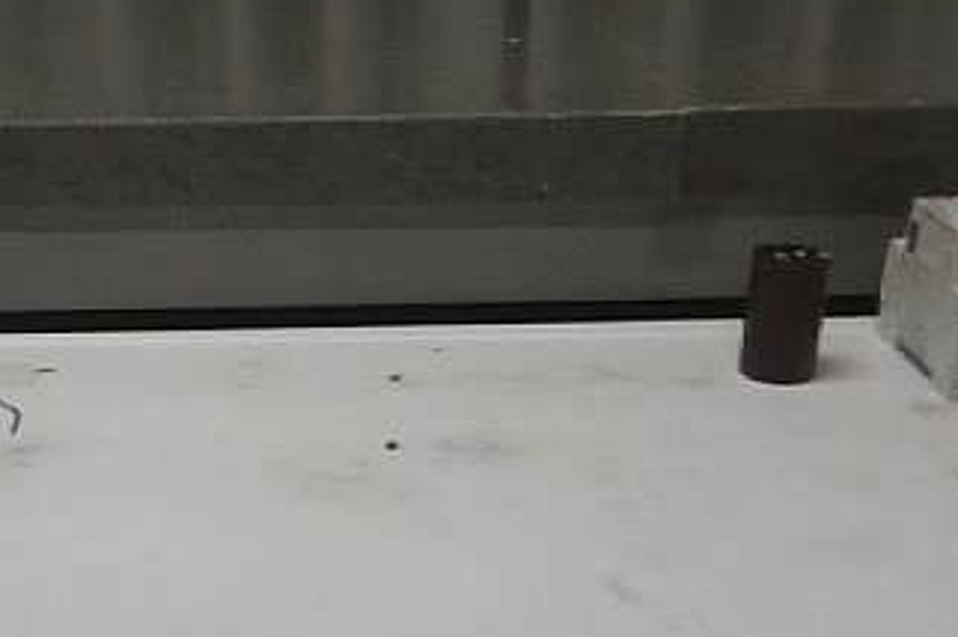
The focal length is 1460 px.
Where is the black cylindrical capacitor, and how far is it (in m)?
(786, 287), 0.576 m
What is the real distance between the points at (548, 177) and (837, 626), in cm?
25.8
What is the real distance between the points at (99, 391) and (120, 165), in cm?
9.9
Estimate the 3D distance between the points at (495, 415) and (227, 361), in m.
0.125
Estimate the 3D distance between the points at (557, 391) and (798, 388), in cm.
9.6
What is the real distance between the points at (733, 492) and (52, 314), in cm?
31.5
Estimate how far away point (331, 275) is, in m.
0.662
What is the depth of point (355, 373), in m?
0.620
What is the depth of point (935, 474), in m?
0.523
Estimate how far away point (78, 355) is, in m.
0.637
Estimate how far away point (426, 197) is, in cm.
63.0
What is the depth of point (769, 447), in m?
0.546
